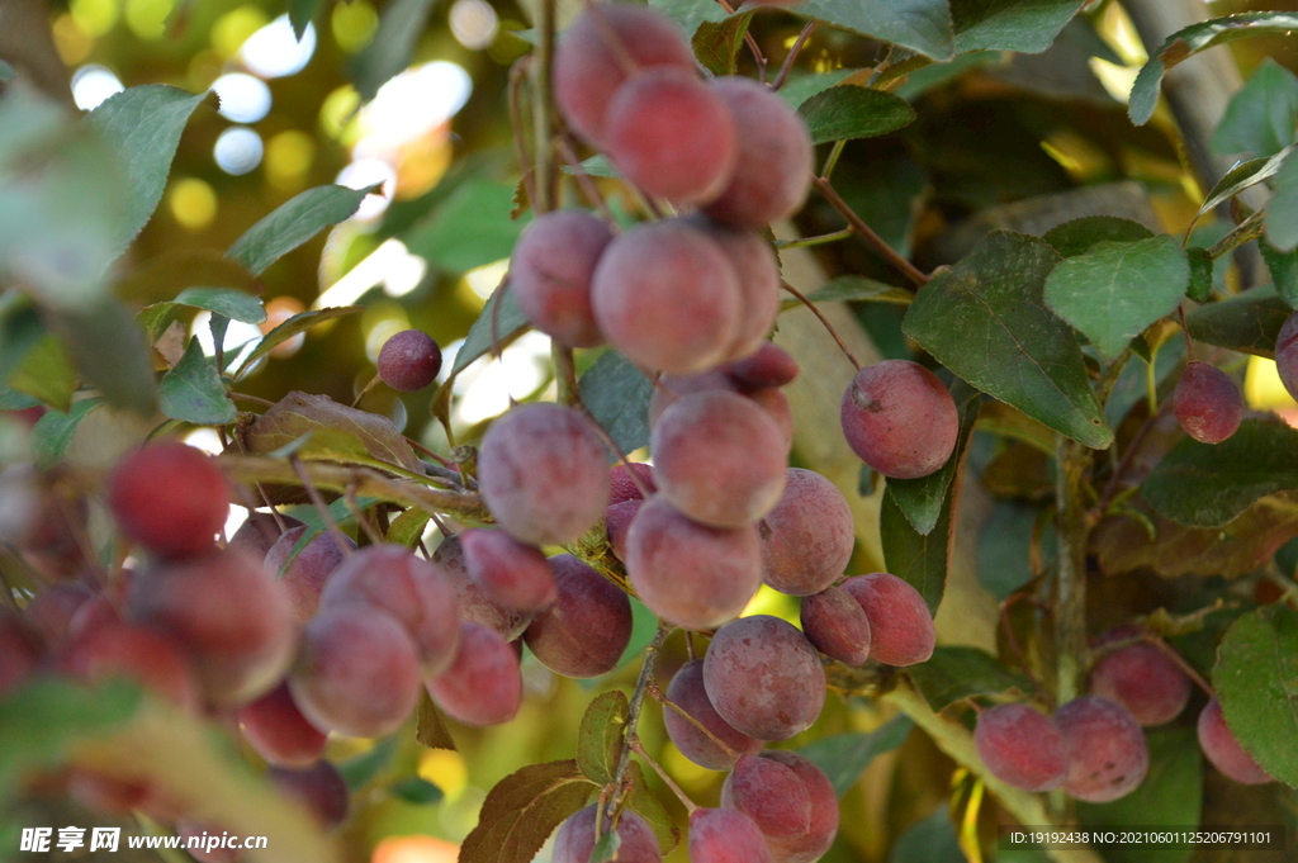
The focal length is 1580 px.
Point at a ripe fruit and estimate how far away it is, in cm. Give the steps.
Position in the image: (667, 298)
Edge pixels: (624, 233), (714, 364)
Apparent size = sqrt((714 - 624)^2 + (364 - 233)^2) = 159 px
Physical size ≈ 2.4 cm
Depth = focal length * physical size / apparent size = 1580 * 2.4 / 159 = 23.8 cm
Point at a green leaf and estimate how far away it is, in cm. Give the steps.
Position in the image: (1009, 335)
Edge pixels: (952, 268), (1102, 446)
Apparent size = sqrt((1102 - 952)^2 + (446 - 268)^2) = 233 px
Physical size ≈ 5.0 cm
Depth = focal length * physical size / apparent size = 1580 * 5.0 / 233 = 33.9 cm
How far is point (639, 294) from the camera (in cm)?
23.6
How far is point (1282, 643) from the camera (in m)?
0.378
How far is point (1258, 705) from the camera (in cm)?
36.9
